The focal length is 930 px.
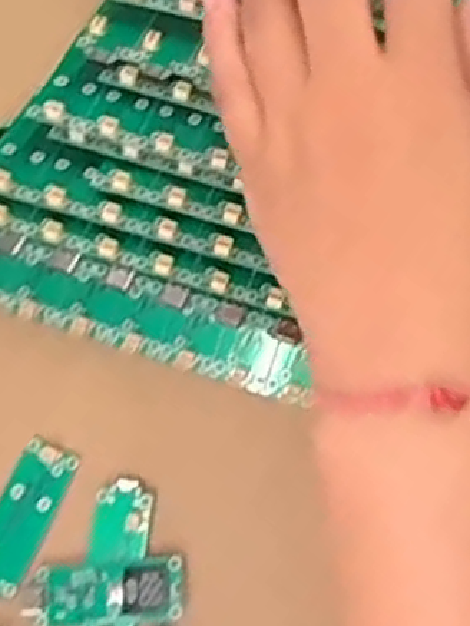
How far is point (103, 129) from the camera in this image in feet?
1.007

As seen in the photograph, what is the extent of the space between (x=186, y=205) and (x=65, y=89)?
59 mm

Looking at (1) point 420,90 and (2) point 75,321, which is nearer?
(1) point 420,90

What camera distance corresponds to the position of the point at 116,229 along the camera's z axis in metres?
0.308

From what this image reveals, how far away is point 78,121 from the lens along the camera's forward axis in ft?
1.018

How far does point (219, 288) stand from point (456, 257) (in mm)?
93

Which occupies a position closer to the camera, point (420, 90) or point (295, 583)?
point (420, 90)

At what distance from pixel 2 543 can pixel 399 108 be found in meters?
0.202

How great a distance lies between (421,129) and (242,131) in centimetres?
5.1

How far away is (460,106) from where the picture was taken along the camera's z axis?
0.770ft

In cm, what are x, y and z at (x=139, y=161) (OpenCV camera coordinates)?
(-3.1, -5.0, 30.9)

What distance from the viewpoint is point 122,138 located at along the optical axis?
0.309 m

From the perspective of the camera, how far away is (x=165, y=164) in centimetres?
30.8

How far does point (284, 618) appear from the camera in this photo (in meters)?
0.326

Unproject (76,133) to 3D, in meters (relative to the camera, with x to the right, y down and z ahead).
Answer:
(-0.052, -0.059, 0.310)

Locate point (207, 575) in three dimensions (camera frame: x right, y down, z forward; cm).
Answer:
(-0.8, 8.5, 33.0)

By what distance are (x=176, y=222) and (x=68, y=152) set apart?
0.155 ft

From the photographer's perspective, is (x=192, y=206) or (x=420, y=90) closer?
(x=420, y=90)

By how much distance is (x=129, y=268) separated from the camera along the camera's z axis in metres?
0.309

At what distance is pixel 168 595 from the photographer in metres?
0.327
